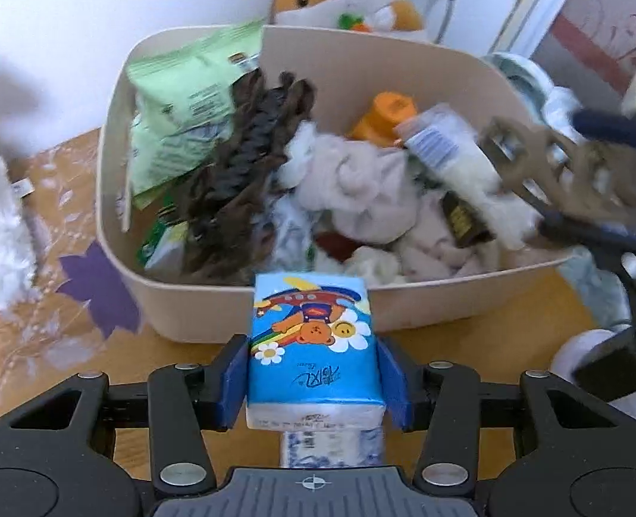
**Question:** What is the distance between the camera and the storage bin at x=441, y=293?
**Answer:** 234 millimeters

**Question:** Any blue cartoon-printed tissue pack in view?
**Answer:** yes

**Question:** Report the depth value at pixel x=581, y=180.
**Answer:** 164 millimeters

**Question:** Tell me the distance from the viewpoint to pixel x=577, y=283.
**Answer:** 437 millimeters

